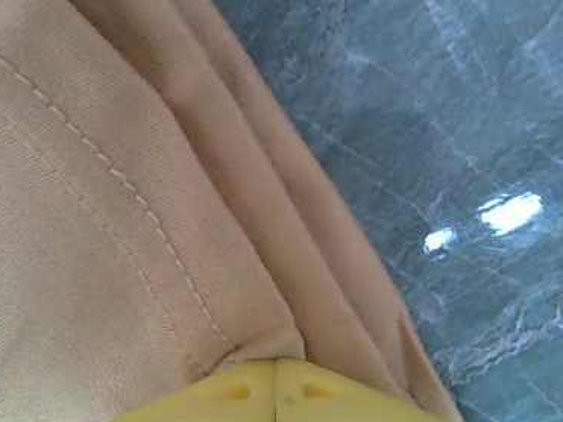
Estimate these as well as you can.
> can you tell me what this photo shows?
a close-up of folded tan fabric with stitched seams at the tips of a yellow gripper, lying on a glossy marbled surface.
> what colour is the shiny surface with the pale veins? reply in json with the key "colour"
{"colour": "grey-green"}
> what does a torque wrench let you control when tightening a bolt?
how much torque is applied
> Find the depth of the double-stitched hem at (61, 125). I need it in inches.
approximately 2.9 inches
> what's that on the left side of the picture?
it's a folded piece of cloth with lines of stitching on it.
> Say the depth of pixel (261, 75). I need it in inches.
approximately 3.2 inches
